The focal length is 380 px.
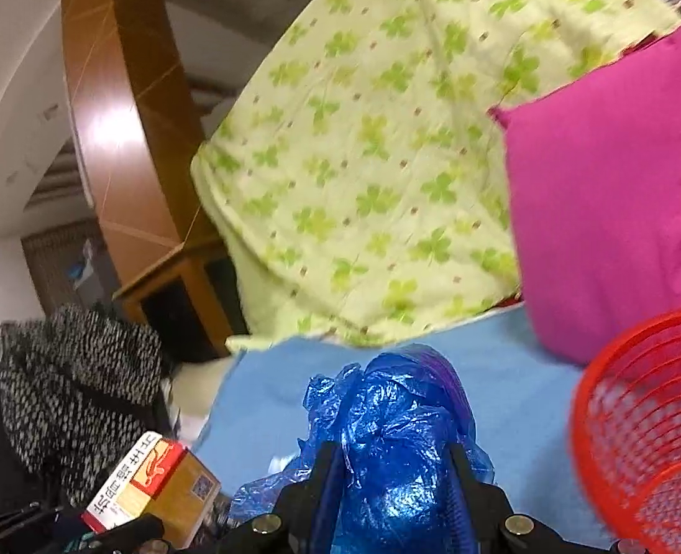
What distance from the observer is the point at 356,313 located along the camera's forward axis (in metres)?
0.984

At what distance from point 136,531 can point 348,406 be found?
140 millimetres

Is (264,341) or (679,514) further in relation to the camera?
(264,341)

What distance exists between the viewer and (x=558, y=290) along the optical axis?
0.398 metres

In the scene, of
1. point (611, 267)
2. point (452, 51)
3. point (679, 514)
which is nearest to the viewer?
point (679, 514)

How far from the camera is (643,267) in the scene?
26.2cm

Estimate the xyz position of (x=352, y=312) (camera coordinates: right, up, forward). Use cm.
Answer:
(3.1, -9.2, 98.8)

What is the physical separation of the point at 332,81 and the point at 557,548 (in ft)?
4.060

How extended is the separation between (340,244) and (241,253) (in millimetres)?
365

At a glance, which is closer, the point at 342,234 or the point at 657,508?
the point at 657,508

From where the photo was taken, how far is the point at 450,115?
38.36 inches

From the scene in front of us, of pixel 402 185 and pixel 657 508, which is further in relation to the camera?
pixel 402 185

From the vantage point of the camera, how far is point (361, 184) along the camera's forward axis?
109.9 cm

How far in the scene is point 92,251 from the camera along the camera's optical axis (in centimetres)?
407.0

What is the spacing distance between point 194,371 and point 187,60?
114.95 inches

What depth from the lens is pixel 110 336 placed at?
1.003m

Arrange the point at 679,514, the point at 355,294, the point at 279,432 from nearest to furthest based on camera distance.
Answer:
the point at 679,514 → the point at 279,432 → the point at 355,294

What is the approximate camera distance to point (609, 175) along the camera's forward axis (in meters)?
0.289

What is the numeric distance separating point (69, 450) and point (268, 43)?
359.4 cm

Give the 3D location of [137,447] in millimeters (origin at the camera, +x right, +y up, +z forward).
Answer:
(-134, -100, 202)

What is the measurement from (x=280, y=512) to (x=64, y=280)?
16.142ft

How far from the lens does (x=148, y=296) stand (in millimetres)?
1240

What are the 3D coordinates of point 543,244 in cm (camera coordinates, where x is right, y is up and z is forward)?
(23.8, 4.8, 41.1)
